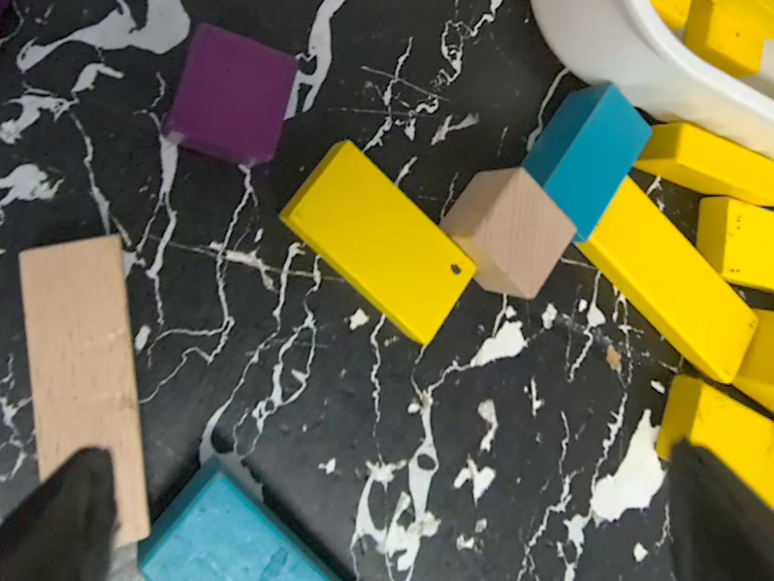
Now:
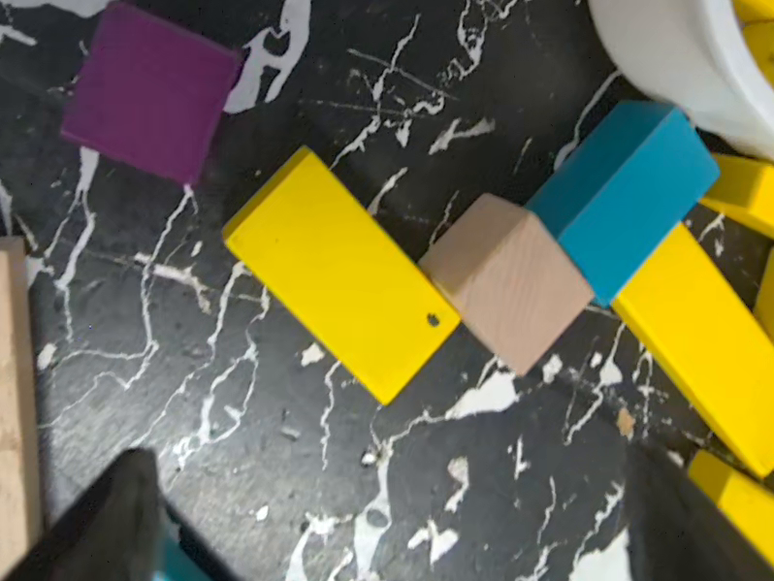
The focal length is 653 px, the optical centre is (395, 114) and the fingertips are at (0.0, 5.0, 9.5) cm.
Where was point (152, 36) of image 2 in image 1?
[233, 46]
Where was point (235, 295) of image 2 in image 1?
[293, 272]
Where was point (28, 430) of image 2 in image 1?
[136, 398]
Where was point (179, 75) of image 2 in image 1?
[255, 75]
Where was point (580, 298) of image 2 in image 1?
[566, 234]
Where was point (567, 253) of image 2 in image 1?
[553, 198]
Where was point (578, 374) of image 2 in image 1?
[570, 319]
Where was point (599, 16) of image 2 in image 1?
[545, 27]
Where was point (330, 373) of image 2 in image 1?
[374, 334]
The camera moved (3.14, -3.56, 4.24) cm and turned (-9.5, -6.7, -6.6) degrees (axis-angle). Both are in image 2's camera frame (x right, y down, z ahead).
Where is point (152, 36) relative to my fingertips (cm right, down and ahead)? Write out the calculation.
In image 1: (233, 46)
Lens distortion: small
Without the rotation = (233, 46) rotated by (9.5, 6.7, 6.6) degrees = (323, -78)
Parallax in x = 323 − 152 = 171 px
Pixels from centre = 323 − 395 = -72 px
Depth = (focal length × move right − pixels from centre × move ahead) / parallax = (653 × 3.14 − (-72) × 4.24) / 171 = (2050.42 − (-305.28)) / 171 = 2355.7 / 171 = 13.8 cm
Right of the camera ≈ -5.1 cm
Down from the camera ≈ -1.5 cm
Offset = (right, down, depth) − fingertips = (-5.1, -1.5, 13.8) − (0.0, 5.0, 9.5) = (-5.1, -6.5, 4.3) cm
Between the fingers? no
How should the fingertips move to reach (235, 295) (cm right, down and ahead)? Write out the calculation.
In image 1: (293, 272)
Lens distortion: small
Without the rotation = (293, 272) rotated by (9.5, 6.7, 6.6) degrees = (361, 152)
Parallax in y = 152 − 295 = -143 px
Pixels from centre = 152 − 114 = 38 px
Depth = (focal length × move down − pixels from centre × move ahead) / parallax = (653 × (-3.56) − 38 × 4.24) / (-143) = (-2324.68 − 161.12) / (-143) = -2485.8 / (-143) = 17.4 cm
Right of the camera ≈ -4.2 cm
Down from the camera ≈ 4.5 cm
Offset = (right, down, depth) − fingertips = (-4.2, 4.5, 17.4) − (0.0, 5.0, 9.5) = (-4.2, -0.5, 7.9) cm
Between the fingers? no
